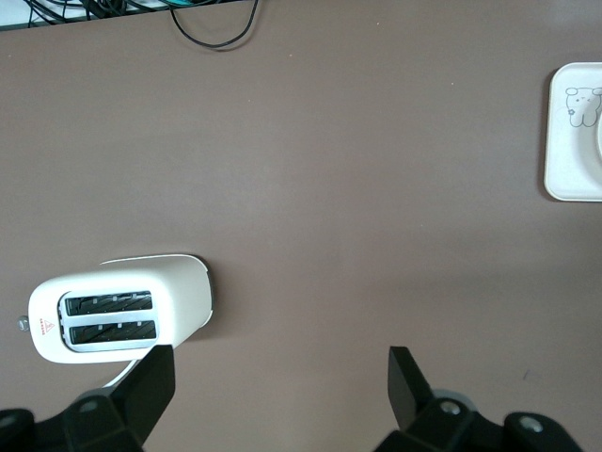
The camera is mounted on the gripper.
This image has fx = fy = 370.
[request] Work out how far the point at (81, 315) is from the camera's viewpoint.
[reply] 53.0 cm.
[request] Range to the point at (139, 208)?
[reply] 65.3 cm.
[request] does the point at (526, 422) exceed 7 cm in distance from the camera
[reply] Yes.
